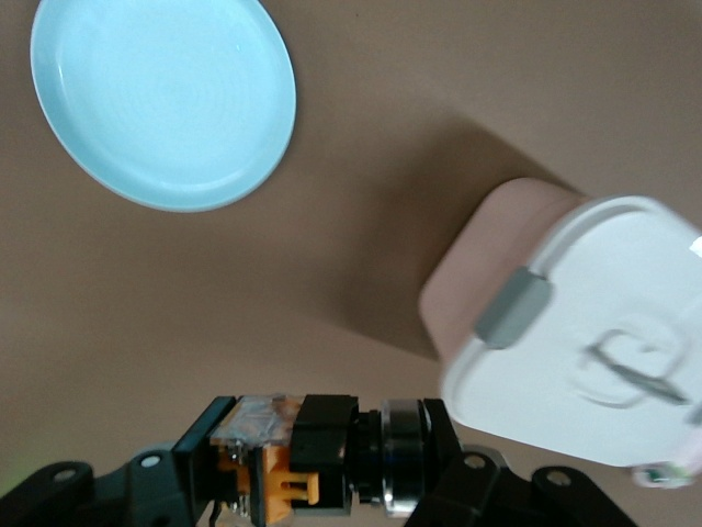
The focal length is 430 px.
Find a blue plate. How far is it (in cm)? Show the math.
Position in the image: (161, 101)
Endpoints: (41, 105), (295, 105)
Span in pixels = 295 − 41 = 254 px
Real span ≈ 18.5 cm
Depth = focal length × real span / span in pixels = 430 × 18.5 / 254 = 31.3 cm
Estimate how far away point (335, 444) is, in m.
0.120
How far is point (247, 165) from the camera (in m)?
0.366
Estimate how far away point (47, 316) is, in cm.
40.3
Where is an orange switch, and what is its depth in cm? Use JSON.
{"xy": [274, 485], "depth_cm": 11.9}
